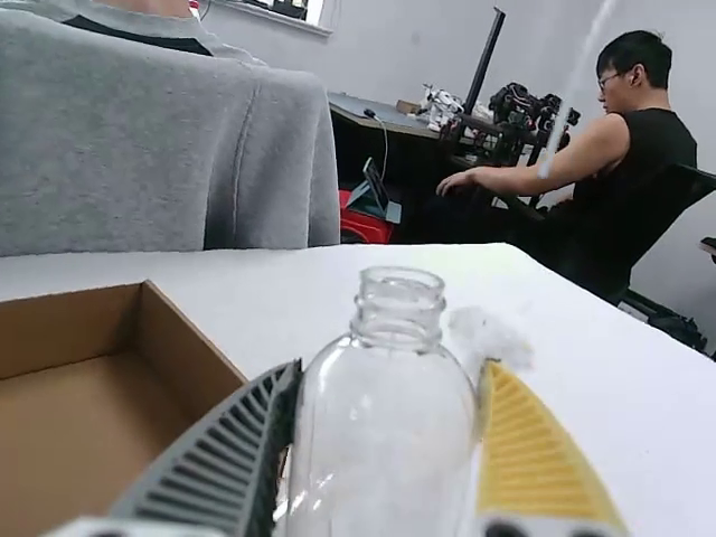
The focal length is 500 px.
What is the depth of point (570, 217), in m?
1.556
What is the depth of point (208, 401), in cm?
27.8
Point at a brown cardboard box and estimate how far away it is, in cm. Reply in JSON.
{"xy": [107, 371], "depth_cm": 31.3}
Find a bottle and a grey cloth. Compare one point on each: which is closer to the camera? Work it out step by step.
Bottle: at (386, 435), depth ≈ 10.3 cm
Grey cloth: at (138, 145), depth ≈ 41.4 cm
Compare the depths: 10.3 < 41.4
Closer to the camera: bottle
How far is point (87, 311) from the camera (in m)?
0.296
